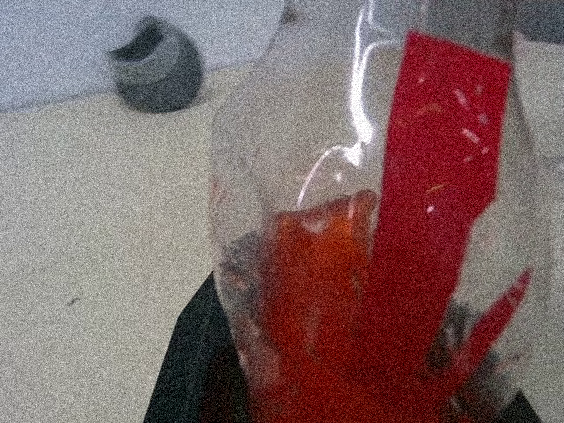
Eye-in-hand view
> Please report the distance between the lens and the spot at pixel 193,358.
Around 0.062 meters.
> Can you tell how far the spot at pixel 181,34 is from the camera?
Around 0.408 meters.
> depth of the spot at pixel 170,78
Around 0.419 meters.
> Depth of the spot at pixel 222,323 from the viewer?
Around 0.068 meters.
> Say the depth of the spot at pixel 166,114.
Around 0.430 meters.
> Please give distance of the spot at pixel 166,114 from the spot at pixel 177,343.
Around 0.414 meters.
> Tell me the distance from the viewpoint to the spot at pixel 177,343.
Around 0.064 meters.
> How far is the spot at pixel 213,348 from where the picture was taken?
Around 0.063 meters.
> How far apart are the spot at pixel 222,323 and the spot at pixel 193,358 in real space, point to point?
Around 0.009 meters.
